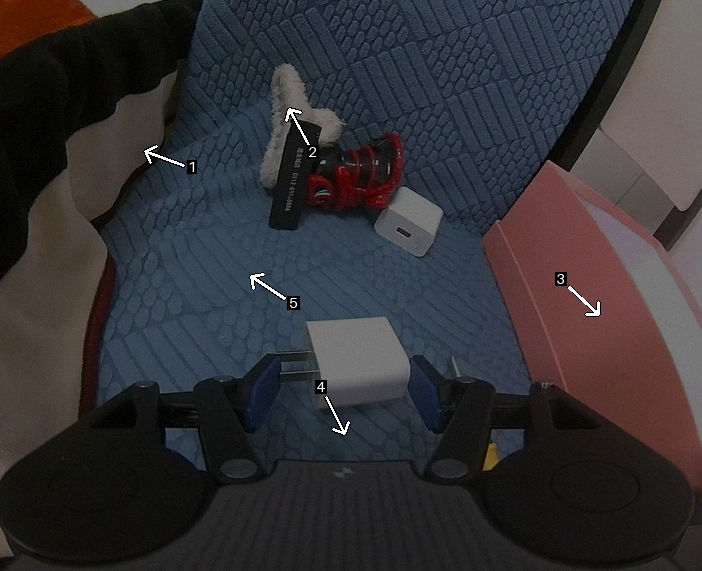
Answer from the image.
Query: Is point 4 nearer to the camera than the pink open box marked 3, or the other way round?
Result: It looks like point 4 is nearer.
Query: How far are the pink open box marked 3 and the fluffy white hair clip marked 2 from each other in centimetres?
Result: My estimate is 29.0 centimetres.
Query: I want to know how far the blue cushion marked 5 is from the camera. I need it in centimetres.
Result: I'd estimate 23.3 centimetres.
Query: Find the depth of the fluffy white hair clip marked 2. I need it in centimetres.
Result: Looks like 26.7 centimetres.
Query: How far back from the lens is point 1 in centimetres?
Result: It's about 24.9 centimetres away.
